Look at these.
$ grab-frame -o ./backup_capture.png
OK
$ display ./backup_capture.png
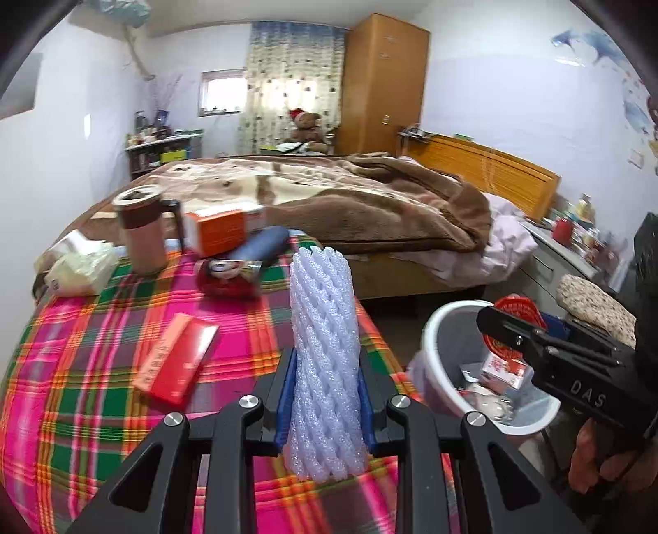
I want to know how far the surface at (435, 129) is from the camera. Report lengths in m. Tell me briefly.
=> The surface at (435, 129) sits 1.621m from the camera.
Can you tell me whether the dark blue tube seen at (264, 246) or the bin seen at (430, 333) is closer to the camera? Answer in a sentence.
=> Comparing the dark blue tube seen at (264, 246) with the bin seen at (430, 333), the nearer to the camera is the bin.
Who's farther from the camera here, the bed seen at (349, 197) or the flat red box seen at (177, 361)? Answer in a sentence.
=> Between the flat red box seen at (177, 361) and the bed seen at (349, 197), the one that lies farther from the camera is the bed.
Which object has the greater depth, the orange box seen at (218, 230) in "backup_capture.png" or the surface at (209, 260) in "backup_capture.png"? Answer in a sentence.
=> Of the orange box seen at (218, 230) in "backup_capture.png" and the surface at (209, 260) in "backup_capture.png", the one farther from the camera is the orange box seen at (218, 230) in "backup_capture.png".
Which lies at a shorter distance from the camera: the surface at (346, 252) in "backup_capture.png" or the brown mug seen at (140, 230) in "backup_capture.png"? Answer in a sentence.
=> Between the surface at (346, 252) in "backup_capture.png" and the brown mug seen at (140, 230) in "backup_capture.png", the one closer to the camera is the brown mug seen at (140, 230) in "backup_capture.png".
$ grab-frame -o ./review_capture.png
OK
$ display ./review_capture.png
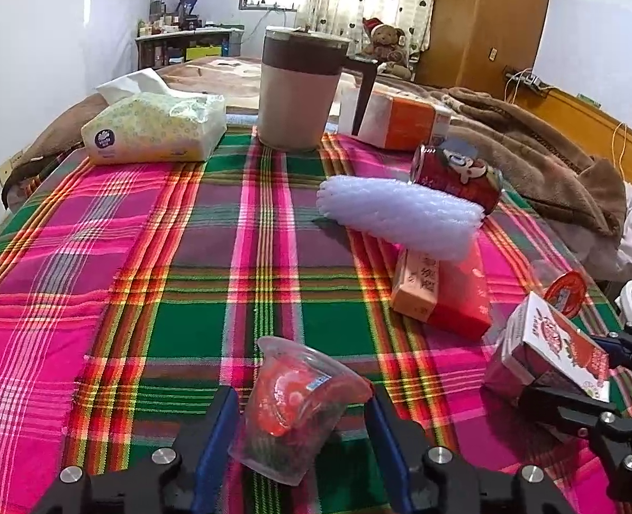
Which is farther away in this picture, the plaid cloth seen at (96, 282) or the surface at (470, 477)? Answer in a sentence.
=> For the plaid cloth seen at (96, 282) versus the surface at (470, 477), the deeper object is the plaid cloth seen at (96, 282).
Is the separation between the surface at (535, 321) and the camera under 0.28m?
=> yes
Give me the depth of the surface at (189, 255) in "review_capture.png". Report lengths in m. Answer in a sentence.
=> The picture puts the surface at (189, 255) in "review_capture.png" at a depth of 0.187m.
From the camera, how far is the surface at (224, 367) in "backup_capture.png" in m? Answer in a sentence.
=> Seen from the camera, the surface at (224, 367) in "backup_capture.png" lies at a depth of 0.239m.
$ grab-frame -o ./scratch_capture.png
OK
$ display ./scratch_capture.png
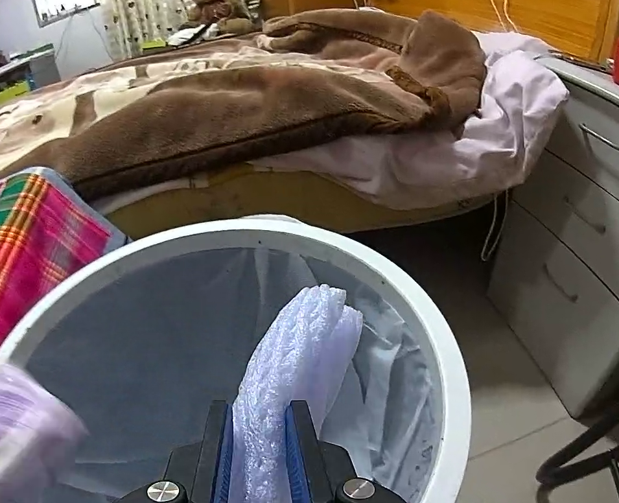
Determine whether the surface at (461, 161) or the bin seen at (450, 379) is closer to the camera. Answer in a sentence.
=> From the camera's viewpoint, the closer of the surface at (461, 161) and the bin seen at (450, 379) is the bin seen at (450, 379).
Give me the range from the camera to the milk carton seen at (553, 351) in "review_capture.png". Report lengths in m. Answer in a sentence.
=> Seen from the camera, the milk carton seen at (553, 351) in "review_capture.png" lies at a depth of 0.123m.
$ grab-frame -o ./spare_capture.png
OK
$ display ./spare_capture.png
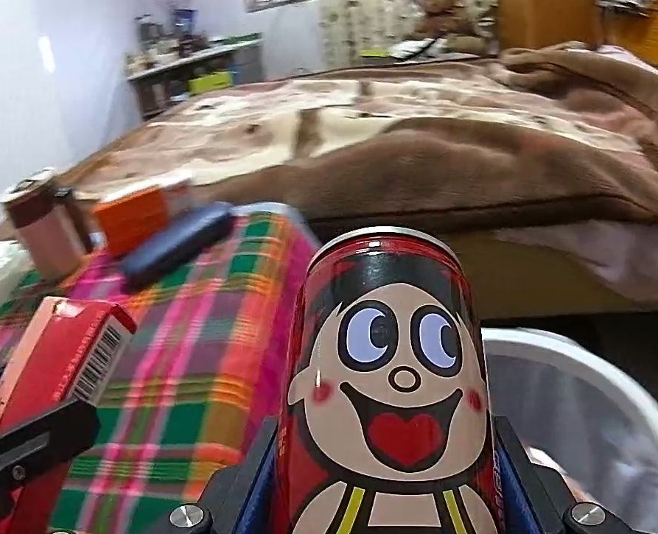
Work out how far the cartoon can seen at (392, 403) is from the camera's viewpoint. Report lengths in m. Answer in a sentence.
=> The camera's distance to the cartoon can seen at (392, 403) comes out to 0.086m.
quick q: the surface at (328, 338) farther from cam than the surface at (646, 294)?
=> no
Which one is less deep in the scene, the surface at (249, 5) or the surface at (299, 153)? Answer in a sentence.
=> Out of the surface at (249, 5) and the surface at (299, 153), closest to the camera is the surface at (299, 153).
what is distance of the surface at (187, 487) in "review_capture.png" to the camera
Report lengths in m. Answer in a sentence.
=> In camera coordinates, the surface at (187, 487) in "review_capture.png" has a depth of 0.059m.
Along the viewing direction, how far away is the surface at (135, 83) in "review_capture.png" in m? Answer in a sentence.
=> Relative to the camera, the surface at (135, 83) in "review_capture.png" sits at a depth of 0.270m.
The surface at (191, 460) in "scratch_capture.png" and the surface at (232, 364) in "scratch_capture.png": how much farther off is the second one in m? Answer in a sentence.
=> The range offset of the surface at (232, 364) in "scratch_capture.png" beyond the surface at (191, 460) in "scratch_capture.png" is 0.186m.
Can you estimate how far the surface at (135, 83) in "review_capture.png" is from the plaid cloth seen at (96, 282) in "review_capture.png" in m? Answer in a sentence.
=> The estimated distance from the surface at (135, 83) in "review_capture.png" to the plaid cloth seen at (96, 282) in "review_capture.png" is 0.237m.
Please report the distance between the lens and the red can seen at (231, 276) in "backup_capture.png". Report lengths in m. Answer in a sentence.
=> The scene depth at the red can seen at (231, 276) in "backup_capture.png" is 0.298m.
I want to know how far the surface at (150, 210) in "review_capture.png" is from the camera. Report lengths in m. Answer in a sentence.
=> The camera sees the surface at (150, 210) in "review_capture.png" at a depth of 0.218m.
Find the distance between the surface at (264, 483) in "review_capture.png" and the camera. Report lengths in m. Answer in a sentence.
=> The camera is separated from the surface at (264, 483) in "review_capture.png" by 0.098m.
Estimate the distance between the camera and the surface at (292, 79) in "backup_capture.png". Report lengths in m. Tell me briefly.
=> The surface at (292, 79) in "backup_capture.png" is at a depth of 1.920m.
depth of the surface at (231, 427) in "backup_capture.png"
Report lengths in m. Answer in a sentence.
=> Seen from the camera, the surface at (231, 427) in "backup_capture.png" lies at a depth of 0.064m.
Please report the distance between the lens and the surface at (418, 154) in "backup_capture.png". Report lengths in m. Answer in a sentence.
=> The estimated depth of the surface at (418, 154) in "backup_capture.png" from the camera is 1.744m.
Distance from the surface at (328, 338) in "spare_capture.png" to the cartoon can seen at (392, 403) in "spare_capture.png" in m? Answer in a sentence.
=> The direct distance between the cartoon can seen at (392, 403) in "spare_capture.png" and the surface at (328, 338) in "spare_capture.png" works out to 0.022m.
